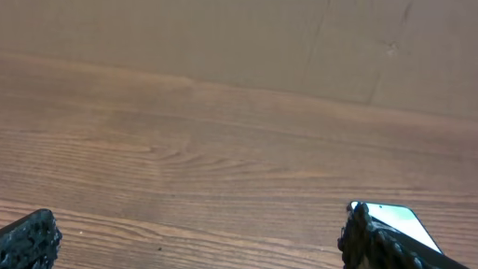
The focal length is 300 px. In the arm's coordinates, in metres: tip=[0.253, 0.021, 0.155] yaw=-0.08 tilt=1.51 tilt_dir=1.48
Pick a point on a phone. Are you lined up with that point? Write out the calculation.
Phone: at (396, 216)
Where the gripper would land, going straight down: below the picture
Error right in the picture ≈ 0.240 m
Error up in the picture ≈ 0.174 m
Picture right, in the arm's axes = (cos(yaw), sin(yaw)) = (cos(-0.08), sin(-0.08)) = (0.997, -0.080)
Picture up, in the arm's axes = (-sin(yaw), cos(yaw)) = (0.080, 0.997)
Move = error right · picture right + error up · picture up = 0.240 · (0.997, -0.080) + 0.174 · (0.080, 0.997) = (0.253, 0.154) m
Target = tip + move = (0.253, 0.021) + (0.253, 0.154) = (0.506, 0.175) m
Length of the move = √(0.253² + 0.154²) = 0.296 m
Lined up (within 0.02 m)? 0.296 ≥ 0.02, so no
